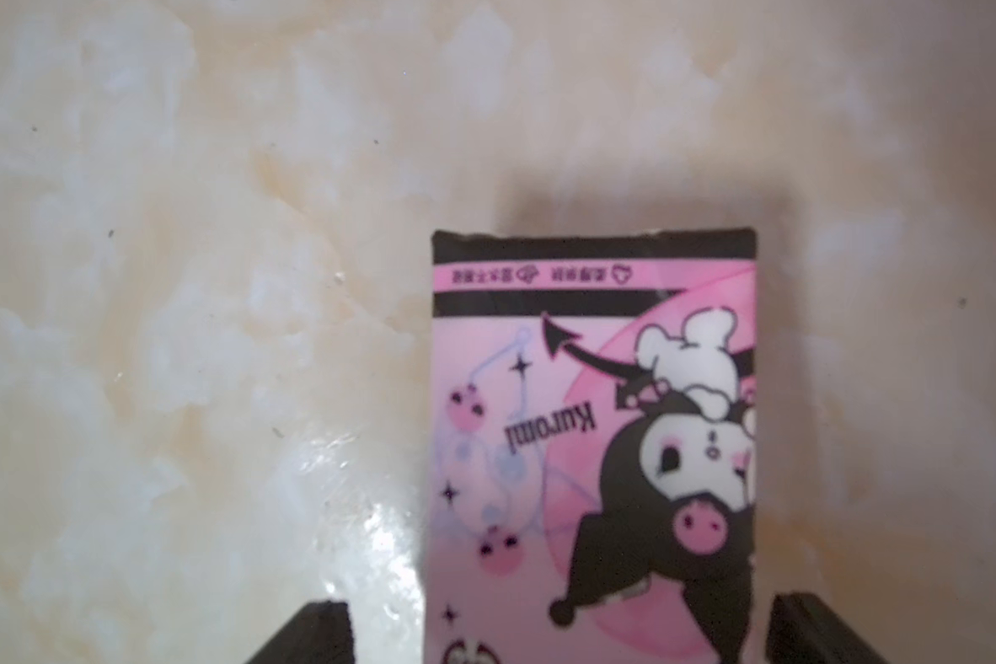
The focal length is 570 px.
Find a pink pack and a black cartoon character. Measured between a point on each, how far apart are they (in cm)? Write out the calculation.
Pink pack: pixel (589, 548), depth ≈ 8.5 cm
Black cartoon character: pixel (674, 524), depth ≈ 8.4 cm
Difference in the image plane ≈ 1.3 cm
Depth difference = 8.5 − 8.4 = 0.1 cm
Distance = √(difference in the image plane² + depth difference²) = √(1.3² + 0.1²) = 1.3 cm
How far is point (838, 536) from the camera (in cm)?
10.4
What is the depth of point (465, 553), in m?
0.089
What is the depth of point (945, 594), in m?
0.101
